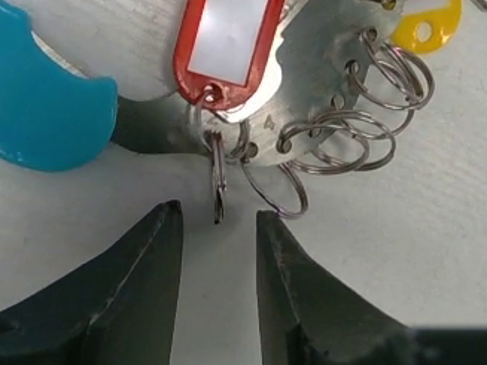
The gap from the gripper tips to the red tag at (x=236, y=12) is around 52 mm.
